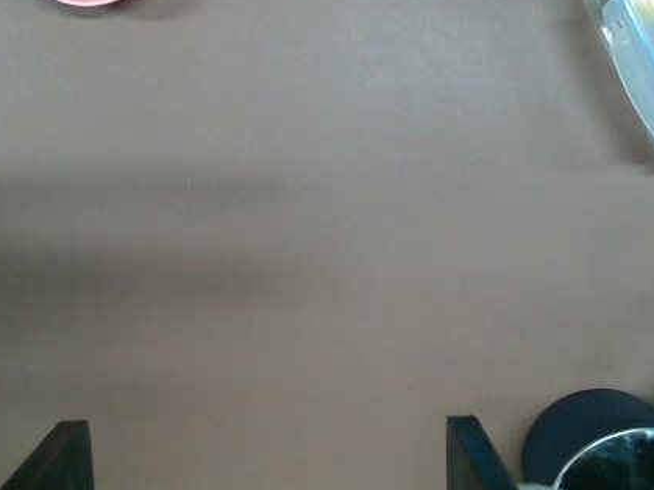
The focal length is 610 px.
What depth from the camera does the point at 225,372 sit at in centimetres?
62.1

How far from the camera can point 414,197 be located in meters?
0.582

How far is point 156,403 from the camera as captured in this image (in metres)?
0.628

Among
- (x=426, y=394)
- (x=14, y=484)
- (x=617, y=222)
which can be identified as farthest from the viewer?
(x=426, y=394)

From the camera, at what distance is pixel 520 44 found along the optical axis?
550 mm

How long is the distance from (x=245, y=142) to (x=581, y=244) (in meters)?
0.340

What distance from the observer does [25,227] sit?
582mm

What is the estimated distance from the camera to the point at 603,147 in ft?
1.882

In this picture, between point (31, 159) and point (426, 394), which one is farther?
point (426, 394)

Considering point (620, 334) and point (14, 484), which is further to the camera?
point (620, 334)

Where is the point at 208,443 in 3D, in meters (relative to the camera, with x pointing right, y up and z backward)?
(-0.124, -0.207, -0.640)

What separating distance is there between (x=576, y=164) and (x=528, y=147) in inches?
1.97

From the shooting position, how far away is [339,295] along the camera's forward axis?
604 millimetres

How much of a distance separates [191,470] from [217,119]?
0.368m

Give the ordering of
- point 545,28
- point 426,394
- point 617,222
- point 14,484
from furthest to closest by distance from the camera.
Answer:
point 426,394
point 617,222
point 545,28
point 14,484

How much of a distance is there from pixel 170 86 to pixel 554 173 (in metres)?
0.373

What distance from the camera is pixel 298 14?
1.771 feet

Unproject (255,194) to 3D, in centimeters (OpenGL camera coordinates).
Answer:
(-6.9, 4.9, -57.8)

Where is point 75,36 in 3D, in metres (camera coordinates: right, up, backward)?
(-0.233, 0.193, -0.541)

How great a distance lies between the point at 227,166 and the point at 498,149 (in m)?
0.258

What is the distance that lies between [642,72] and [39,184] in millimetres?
554

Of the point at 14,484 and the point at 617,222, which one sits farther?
the point at 617,222

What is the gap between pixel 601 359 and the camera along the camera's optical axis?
2.051ft
